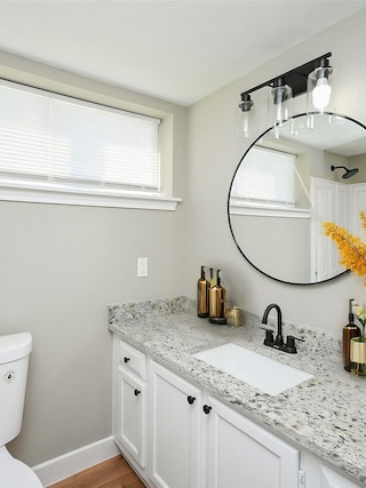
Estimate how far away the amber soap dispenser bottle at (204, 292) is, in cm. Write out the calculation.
Edges: (203, 265), (202, 318)
Physical span: about 32.6 cm
Span in the image = sqrt((203 - 202)^2 + (318 - 265)^2) = 53 px
Focal length: about 310 px
Distance = focal length * physical span / span in the image = 310 * 32.6 / 53 = 190.7 cm
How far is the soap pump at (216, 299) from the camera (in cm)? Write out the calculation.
Edges: (217, 269), (217, 324)
Physical span: about 32.7 cm
Span in the image = 324 - 269 = 55 px
Distance = focal length * physical span / span in the image = 310 * 32.7 / 55 = 184.3 cm
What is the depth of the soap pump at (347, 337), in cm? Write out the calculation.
Edges: (353, 299), (349, 372)
Physical span: about 29.1 cm
Span in the image = sqrt((353 - 349)^2 + (372 - 299)^2) = 73 px
Distance = focal length * physical span / span in the image = 310 * 29.1 / 73 = 123.6 cm
